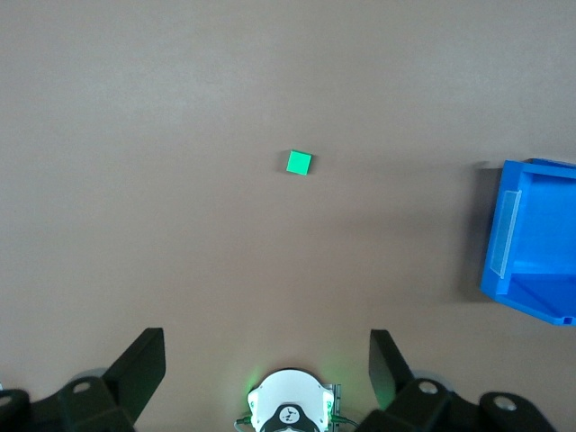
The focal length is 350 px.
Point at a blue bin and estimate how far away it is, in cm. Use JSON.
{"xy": [528, 276], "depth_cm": 66.7}
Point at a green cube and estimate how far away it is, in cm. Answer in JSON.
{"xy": [299, 161], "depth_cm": 59.6}
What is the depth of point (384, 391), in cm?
12.7
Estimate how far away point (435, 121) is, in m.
0.600
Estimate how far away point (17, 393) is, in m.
0.101
